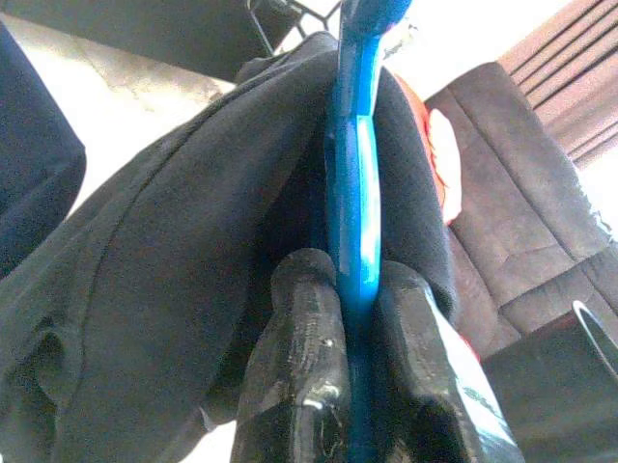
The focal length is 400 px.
Input: Point column 305, row 106 or the blue bar located at column 352, row 193, which one's closer?
Output: In the comparison between the blue bar located at column 352, row 193 and point column 305, row 106, the closer to the camera is the blue bar located at column 352, row 193.
Input: Depth estimate for point column 427, row 254, please. [inches]
Output: From where the picture was taken, point column 427, row 254 is about 3.6 inches away.
Input: Is it the case that point column 351, row 82 is closer to the camera than point column 189, row 212? True or false?
Output: true
Input: Camera-to-point column 106, row 335 range? [inches]
Output: In camera coordinates, point column 106, row 335 has a depth of 4.7 inches.
